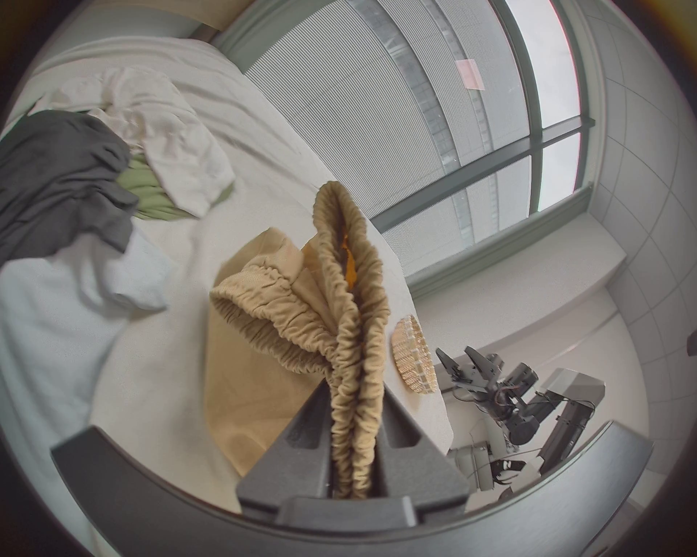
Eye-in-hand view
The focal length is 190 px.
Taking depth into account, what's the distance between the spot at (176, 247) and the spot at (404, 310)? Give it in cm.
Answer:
95.1
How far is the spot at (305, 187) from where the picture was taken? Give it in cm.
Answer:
53.2
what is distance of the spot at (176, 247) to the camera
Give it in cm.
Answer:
16.5
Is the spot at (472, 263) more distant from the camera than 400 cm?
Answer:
no
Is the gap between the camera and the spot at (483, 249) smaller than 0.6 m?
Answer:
no
